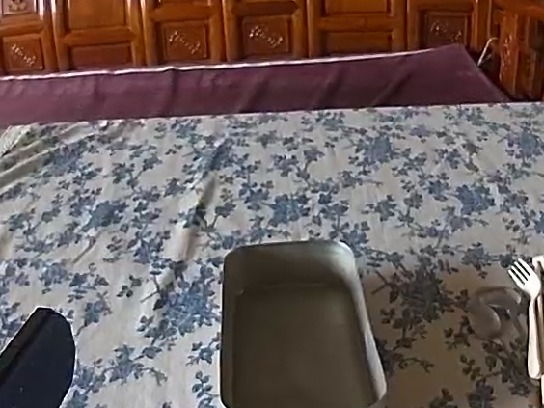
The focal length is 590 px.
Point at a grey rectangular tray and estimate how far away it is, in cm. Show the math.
Position in the image: (301, 377)
Edges: (220, 356), (374, 344)
Size in pixels = √((374 − 220)² + (356 − 344)²) = 154 px
Physical size ≈ 13.3 cm
Distance from the camera = focal length × physical size ÷ size in pixels = 590 × 13.3 ÷ 154 = 51.0 cm
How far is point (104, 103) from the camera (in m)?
1.303
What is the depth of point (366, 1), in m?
1.531
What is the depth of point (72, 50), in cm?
153.2
